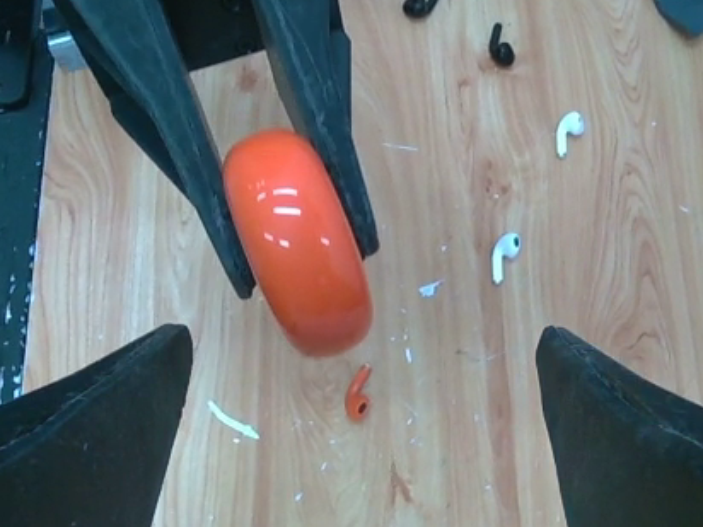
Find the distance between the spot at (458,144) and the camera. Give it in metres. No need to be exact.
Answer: 0.43 m
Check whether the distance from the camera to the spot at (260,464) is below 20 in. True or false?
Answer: true
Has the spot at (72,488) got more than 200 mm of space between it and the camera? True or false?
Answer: false
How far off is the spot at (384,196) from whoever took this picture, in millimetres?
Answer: 415 mm
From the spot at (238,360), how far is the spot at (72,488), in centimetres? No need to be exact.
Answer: 28 cm
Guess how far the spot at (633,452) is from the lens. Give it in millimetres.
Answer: 92 mm
